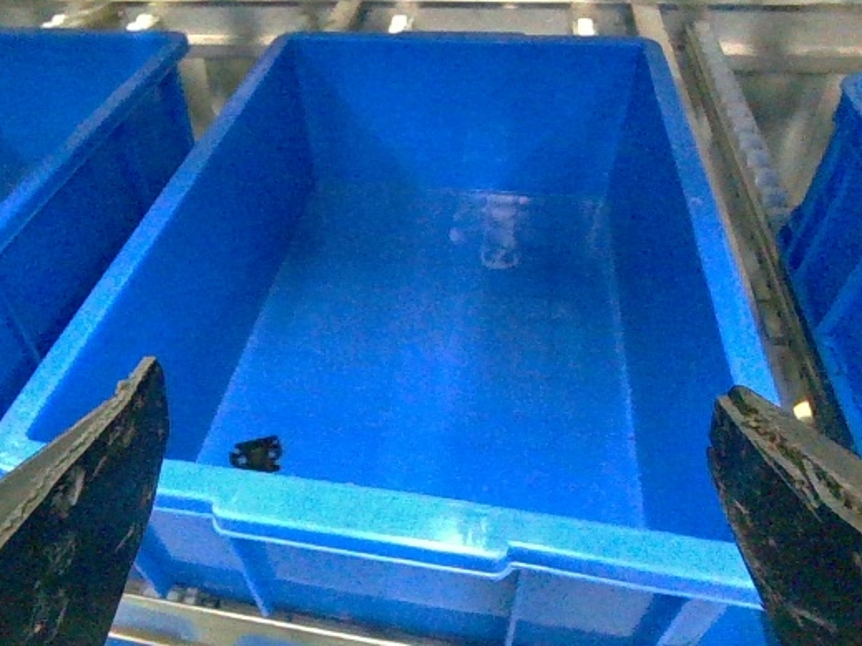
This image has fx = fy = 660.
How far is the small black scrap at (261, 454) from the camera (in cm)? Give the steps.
Actual size ~ 3.8 cm
Edge pixels: (230, 454), (281, 454)
Apparent size = 281 - 230 = 51 px
Distance = focal length * actual size / apparent size = 660 * 3.8 / 51 = 49.2 cm
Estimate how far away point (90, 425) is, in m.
0.083
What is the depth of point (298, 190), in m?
0.706
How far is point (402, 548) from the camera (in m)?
0.257
